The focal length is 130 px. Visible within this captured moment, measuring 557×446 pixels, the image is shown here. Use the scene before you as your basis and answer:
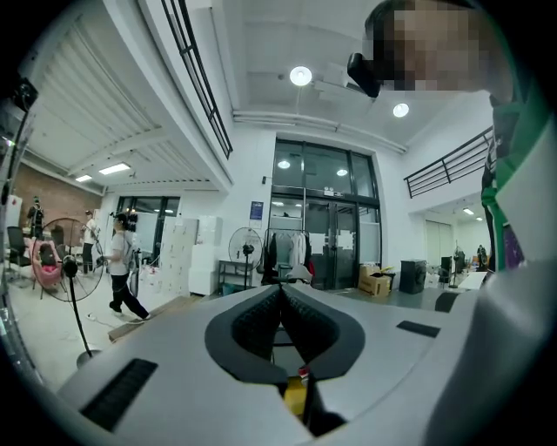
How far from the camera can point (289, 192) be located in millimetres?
3743

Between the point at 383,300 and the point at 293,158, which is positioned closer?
the point at 383,300

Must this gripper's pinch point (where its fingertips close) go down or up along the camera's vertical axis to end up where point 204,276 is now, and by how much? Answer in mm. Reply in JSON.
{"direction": "down", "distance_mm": 1071}

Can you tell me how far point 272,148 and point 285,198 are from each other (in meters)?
1.584

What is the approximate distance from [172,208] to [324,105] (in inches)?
242.91

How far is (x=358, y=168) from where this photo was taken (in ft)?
14.088

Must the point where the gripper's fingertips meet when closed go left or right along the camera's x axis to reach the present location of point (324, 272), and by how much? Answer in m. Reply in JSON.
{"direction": "right", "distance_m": 1.307}

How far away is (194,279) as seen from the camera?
2.417 metres

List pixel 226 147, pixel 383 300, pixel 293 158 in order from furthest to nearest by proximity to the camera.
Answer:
pixel 293 158
pixel 226 147
pixel 383 300

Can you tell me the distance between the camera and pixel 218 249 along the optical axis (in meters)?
2.972

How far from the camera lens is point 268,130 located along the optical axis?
12.434ft

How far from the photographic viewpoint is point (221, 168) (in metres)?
2.591

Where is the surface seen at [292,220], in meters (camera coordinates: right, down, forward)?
(0.390, -0.059, 3.688)

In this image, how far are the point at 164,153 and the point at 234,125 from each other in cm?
267.1

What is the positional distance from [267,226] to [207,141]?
7.293 feet

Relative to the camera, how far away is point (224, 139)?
3.024 m

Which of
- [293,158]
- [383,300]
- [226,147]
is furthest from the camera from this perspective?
[293,158]

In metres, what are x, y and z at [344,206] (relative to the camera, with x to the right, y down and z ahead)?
(2.082, -0.541, 3.948)

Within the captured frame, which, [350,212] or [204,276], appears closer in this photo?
[204,276]

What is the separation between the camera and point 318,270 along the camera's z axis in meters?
3.595

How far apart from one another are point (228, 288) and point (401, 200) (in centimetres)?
607.4

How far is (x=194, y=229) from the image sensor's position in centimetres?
268.0

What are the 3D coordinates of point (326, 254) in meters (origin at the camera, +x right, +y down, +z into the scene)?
(1.396, 0.933, 3.674)

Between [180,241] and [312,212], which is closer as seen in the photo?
[180,241]

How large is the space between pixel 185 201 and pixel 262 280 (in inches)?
115.98

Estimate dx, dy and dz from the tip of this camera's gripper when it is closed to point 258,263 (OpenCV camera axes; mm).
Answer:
(-514, 929, 2979)

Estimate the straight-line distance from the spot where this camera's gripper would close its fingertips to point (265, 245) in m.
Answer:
3.117
